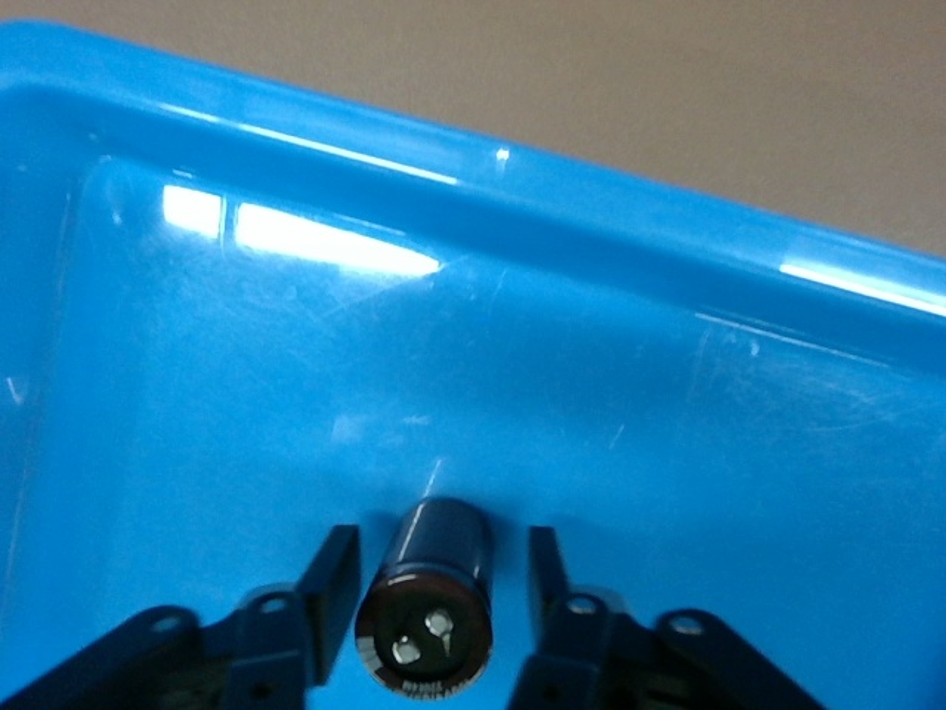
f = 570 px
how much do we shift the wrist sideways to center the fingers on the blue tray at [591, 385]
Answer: right: 4.2 centimeters
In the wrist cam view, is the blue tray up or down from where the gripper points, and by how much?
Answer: up: 5.6 centimeters
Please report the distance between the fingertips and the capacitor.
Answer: 4.4 centimeters
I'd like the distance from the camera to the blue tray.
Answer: 16.1 centimeters
